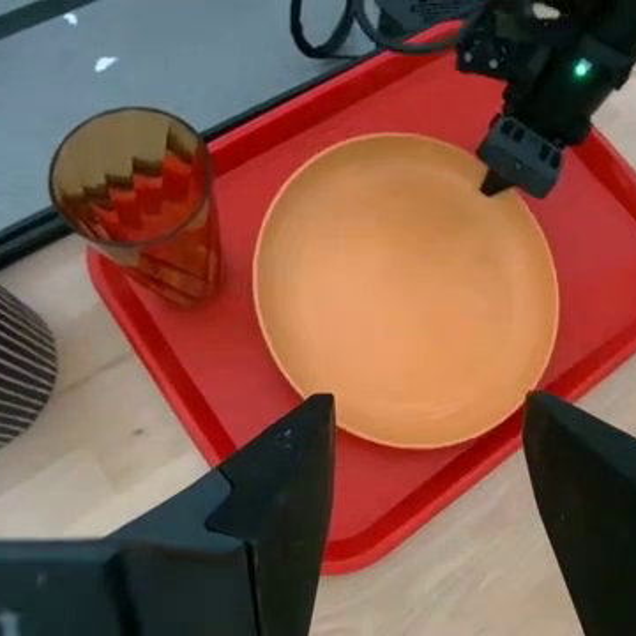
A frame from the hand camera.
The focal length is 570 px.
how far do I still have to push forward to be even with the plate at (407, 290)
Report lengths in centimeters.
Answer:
Around 36.6 cm forward.
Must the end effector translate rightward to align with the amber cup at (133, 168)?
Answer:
nope
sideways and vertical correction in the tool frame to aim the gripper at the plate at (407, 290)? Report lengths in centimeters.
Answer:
Shift 1.2 cm right and 8.4 cm down.
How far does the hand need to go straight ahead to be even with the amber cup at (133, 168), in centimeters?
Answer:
Around 28.4 cm forward.
